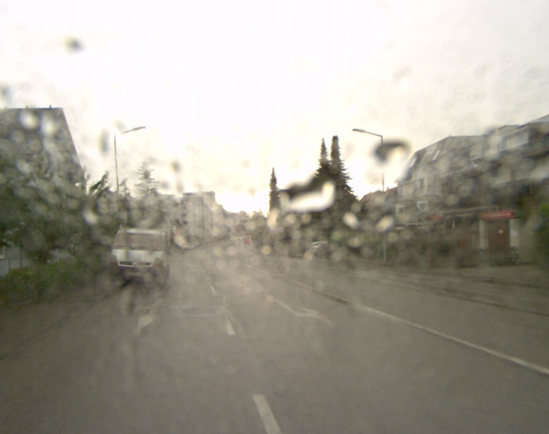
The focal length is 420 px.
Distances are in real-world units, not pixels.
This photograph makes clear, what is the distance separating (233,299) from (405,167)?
4745cm

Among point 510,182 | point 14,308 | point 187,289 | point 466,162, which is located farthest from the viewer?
point 466,162

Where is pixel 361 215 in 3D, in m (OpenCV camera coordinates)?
(14.52, -0.06, 74.14)

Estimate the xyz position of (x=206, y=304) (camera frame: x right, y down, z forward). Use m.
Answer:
(-1.91, 2.44, 11.33)

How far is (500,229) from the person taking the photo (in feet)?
83.4

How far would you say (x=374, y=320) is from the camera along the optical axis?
8.77 meters

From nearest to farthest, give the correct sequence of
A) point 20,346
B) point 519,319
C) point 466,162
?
point 20,346 → point 519,319 → point 466,162

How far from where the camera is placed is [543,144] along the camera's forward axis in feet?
105

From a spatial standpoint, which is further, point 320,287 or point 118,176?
point 118,176

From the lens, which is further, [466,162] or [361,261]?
[466,162]

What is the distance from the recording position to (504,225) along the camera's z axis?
82.0 ft

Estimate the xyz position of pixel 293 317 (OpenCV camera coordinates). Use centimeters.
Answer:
(38, 224, 925)

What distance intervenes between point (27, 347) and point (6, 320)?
273cm

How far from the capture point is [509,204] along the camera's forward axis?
31572mm

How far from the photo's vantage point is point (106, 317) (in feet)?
30.5

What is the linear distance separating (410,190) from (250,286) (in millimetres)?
42515

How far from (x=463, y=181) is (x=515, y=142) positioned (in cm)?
543

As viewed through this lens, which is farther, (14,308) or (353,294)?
(353,294)

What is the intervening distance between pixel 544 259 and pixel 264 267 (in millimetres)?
16043

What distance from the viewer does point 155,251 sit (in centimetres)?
1500

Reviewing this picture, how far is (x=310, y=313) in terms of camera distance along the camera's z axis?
32.0 ft

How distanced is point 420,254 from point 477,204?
14.1m

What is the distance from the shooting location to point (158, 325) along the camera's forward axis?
27.7 ft
